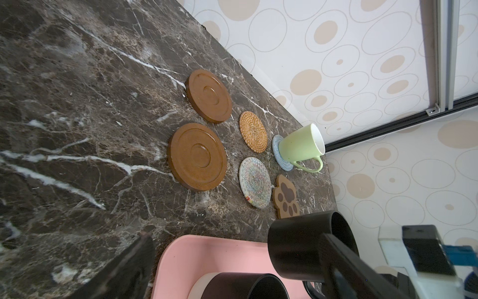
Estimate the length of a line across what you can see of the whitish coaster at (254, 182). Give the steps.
Physical size ≈ 10.8 cm
Edge pixels: (246, 158), (265, 207)
Size in pixels = sqrt((265 - 246)^2 + (207 - 158)^2) = 53 px
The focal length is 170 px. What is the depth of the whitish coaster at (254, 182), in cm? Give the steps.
Depth = focal length * physical size / size in pixels = 170 * 10.8 / 53 = 34.6 cm
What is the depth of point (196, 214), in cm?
25.4
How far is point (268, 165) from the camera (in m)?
0.436
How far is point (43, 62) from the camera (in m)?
0.181
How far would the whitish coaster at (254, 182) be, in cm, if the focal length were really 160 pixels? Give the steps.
Depth = focal length * physical size / size in pixels = 160 * 10.8 / 53 = 32.6 cm
